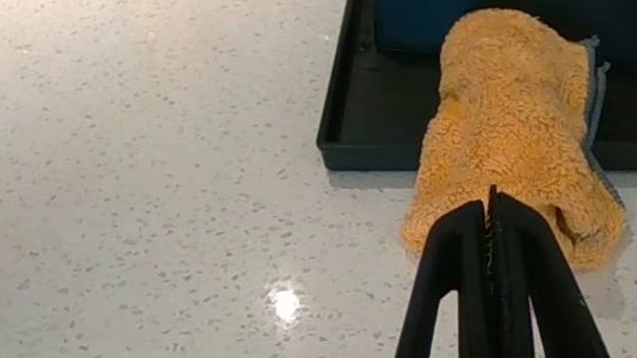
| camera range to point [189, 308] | 12 in. |
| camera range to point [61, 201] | 14 in. |
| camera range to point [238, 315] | 12 in. |
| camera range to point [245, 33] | 19 in. |
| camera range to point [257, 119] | 16 in. |
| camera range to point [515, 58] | 13 in. |
